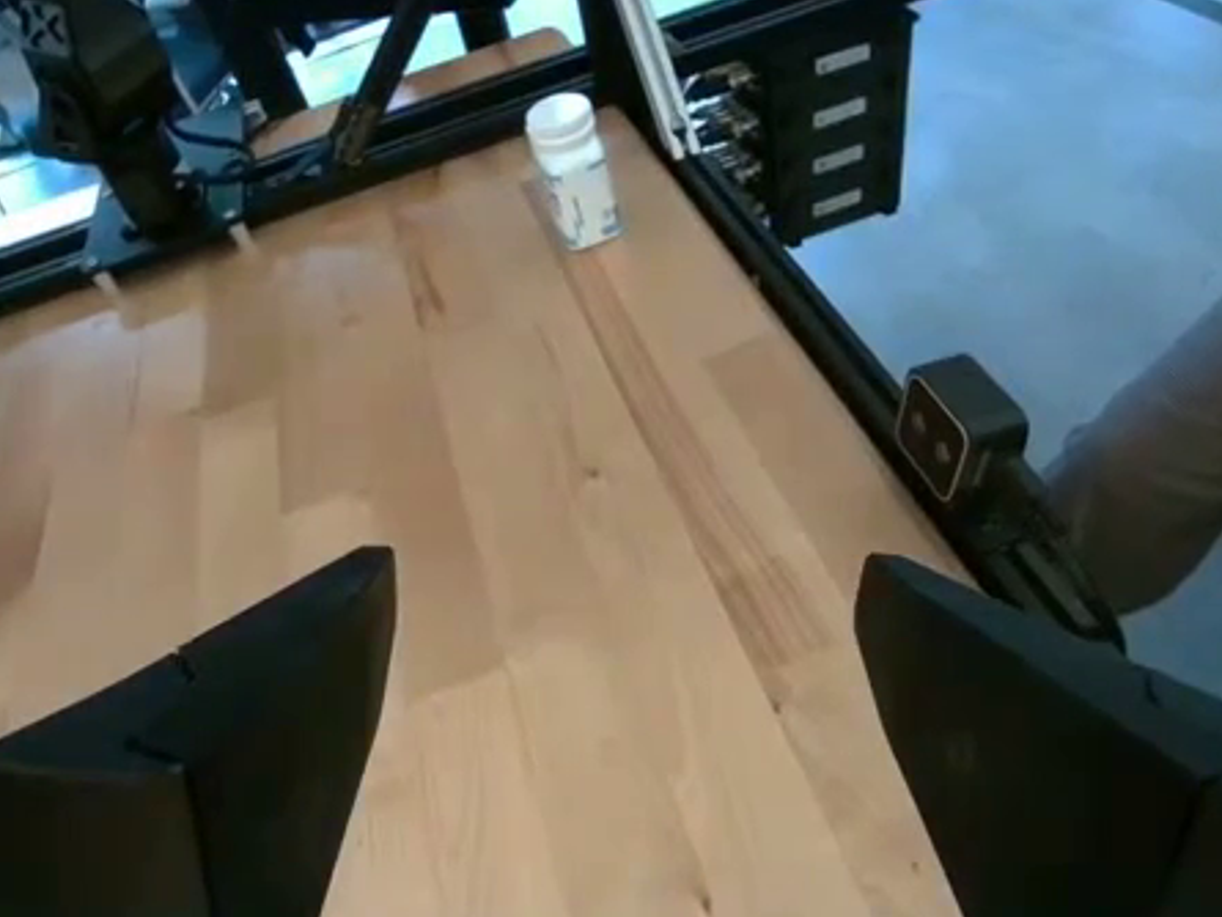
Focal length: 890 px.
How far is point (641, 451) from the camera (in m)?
0.441
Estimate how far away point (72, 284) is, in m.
0.673
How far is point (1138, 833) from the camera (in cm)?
6.0
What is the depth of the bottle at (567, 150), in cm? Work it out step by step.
Real size: about 9.2 cm
Edge pixels: (554, 97), (592, 247)
Size in pixels = sqrt((592 - 554)^2 + (247 - 97)^2) = 155 px
Depth = focal length * real size / size in pixels = 890 * 9.2 / 155 = 52.8 cm
